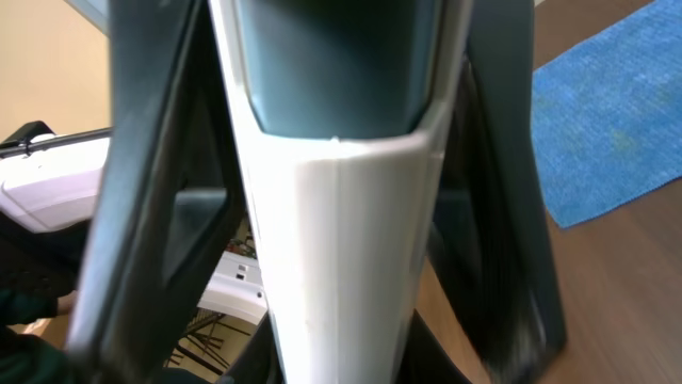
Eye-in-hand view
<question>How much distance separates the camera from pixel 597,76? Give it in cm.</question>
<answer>50.3 cm</answer>
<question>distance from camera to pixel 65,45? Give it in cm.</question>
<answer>111.8 cm</answer>
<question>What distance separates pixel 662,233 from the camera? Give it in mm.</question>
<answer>347 mm</answer>
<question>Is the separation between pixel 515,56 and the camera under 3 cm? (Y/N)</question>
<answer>N</answer>
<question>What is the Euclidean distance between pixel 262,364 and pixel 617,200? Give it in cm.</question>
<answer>45.8 cm</answer>
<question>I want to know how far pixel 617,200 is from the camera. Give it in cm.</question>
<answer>38.8 cm</answer>
